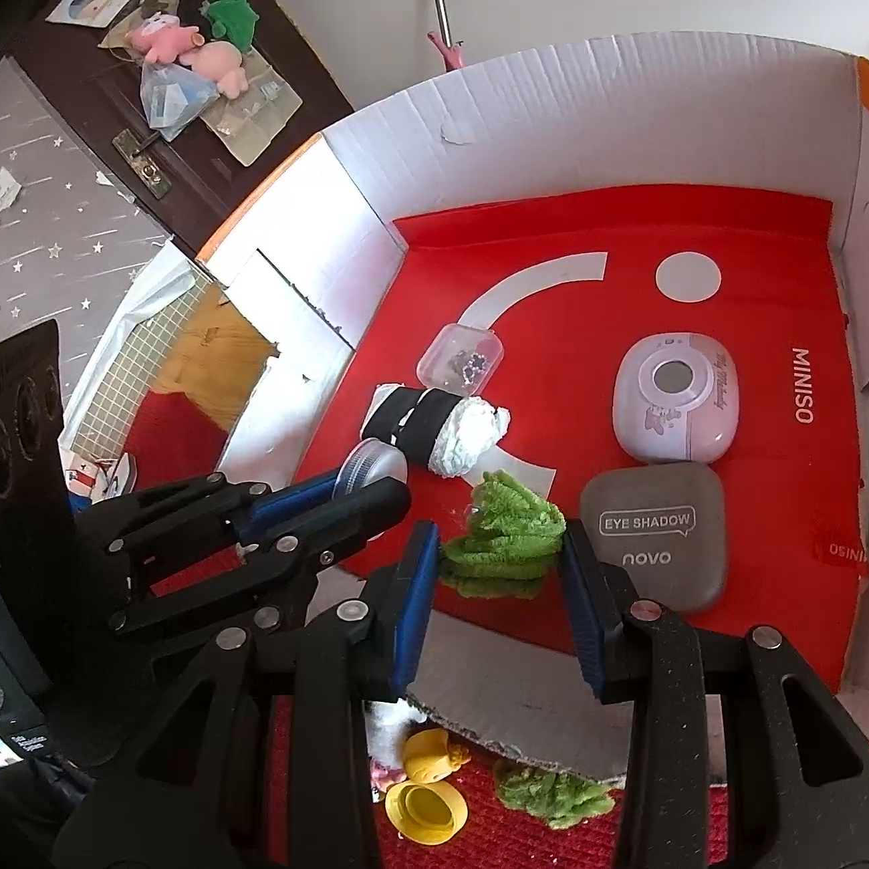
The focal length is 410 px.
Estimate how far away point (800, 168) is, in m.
0.117
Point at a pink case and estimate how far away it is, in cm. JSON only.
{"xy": [674, 388], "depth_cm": 12.8}
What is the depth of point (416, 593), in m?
0.087
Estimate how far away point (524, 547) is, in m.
0.103
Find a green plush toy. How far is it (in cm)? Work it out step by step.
Pixel: (511, 544)
Endpoints: (468, 526), (550, 567)
Size in the image = sqrt((550 - 468)^2 + (567 - 526)^2) = 92 px
Actual size ≈ 2.5 cm
Depth = focal length * actual size / size in the image = 410 * 2.5 / 92 = 11.1 cm
